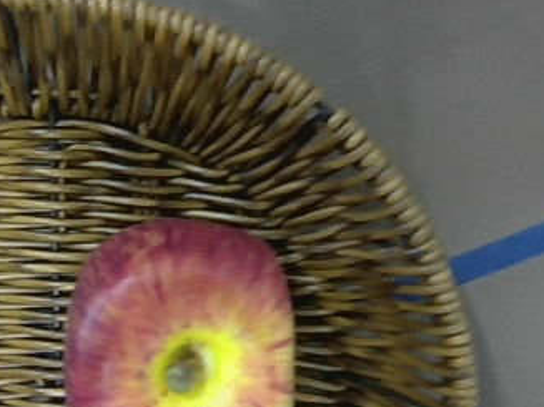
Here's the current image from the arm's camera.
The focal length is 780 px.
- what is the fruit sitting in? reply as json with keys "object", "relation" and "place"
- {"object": "apple", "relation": "in", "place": "wicker basket"}
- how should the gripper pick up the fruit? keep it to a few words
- grip gently around its sides
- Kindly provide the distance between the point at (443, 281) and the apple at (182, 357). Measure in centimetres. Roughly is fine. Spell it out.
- eight centimetres
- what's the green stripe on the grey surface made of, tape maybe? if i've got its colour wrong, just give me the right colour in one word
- blue
